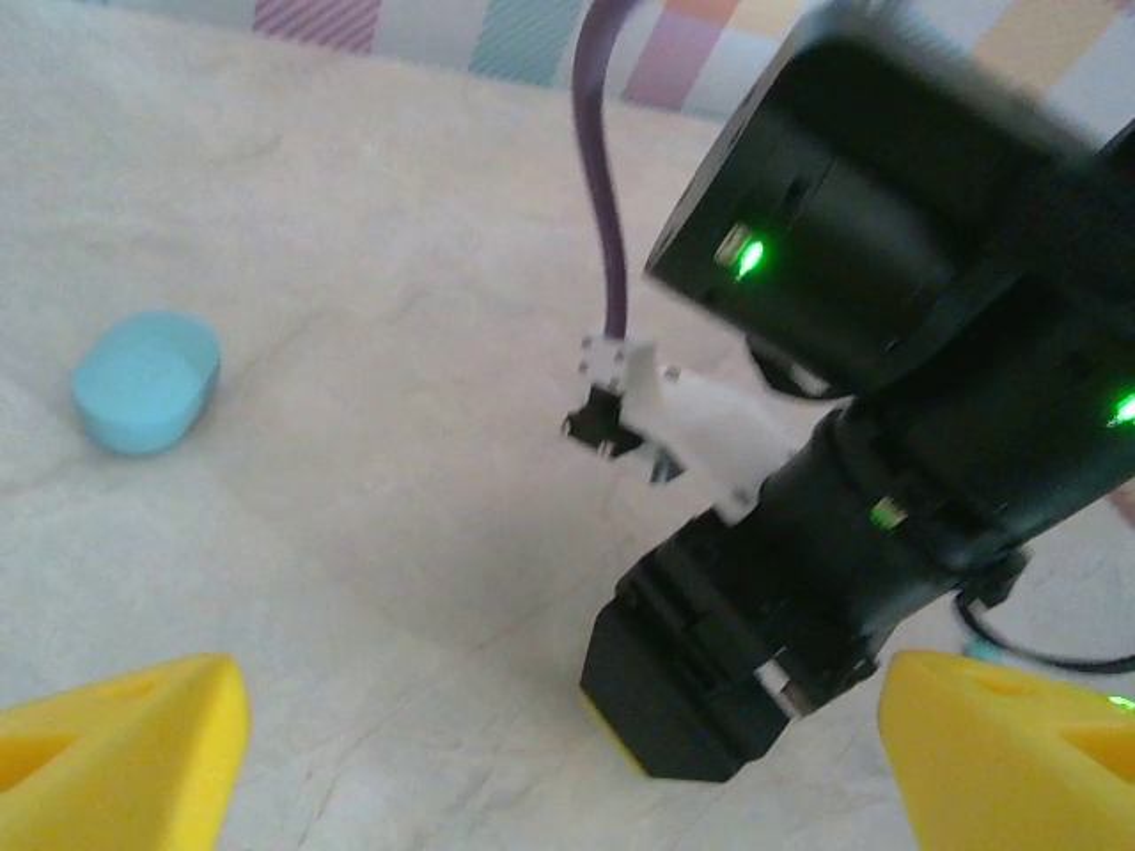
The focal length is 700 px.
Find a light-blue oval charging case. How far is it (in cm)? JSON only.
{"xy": [144, 385], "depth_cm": 25.3}
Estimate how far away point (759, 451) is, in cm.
23.1
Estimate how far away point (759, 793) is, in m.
0.28
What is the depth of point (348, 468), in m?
0.30
